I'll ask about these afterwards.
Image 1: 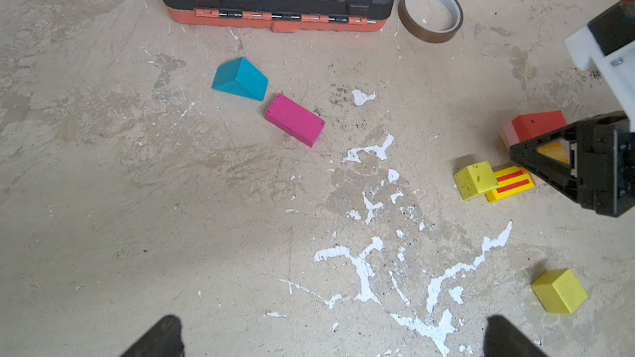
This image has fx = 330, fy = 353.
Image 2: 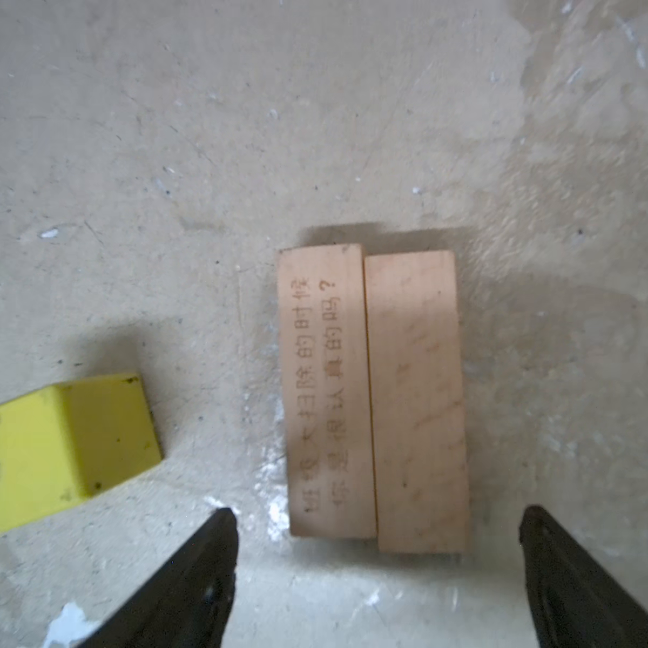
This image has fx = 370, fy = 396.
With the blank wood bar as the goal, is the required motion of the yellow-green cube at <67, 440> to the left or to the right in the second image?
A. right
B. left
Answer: A. right
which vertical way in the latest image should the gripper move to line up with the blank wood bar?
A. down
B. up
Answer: B. up
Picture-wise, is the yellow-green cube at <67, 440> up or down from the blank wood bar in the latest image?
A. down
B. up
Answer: A. down
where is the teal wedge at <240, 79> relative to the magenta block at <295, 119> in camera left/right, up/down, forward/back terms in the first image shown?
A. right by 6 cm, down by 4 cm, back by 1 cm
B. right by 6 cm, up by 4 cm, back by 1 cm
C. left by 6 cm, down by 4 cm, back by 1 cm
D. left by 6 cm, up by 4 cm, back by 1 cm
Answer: D. left by 6 cm, up by 4 cm, back by 1 cm
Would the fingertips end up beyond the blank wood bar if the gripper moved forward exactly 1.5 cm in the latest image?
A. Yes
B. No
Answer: B. No
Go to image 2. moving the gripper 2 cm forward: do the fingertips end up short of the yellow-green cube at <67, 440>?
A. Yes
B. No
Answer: B. No
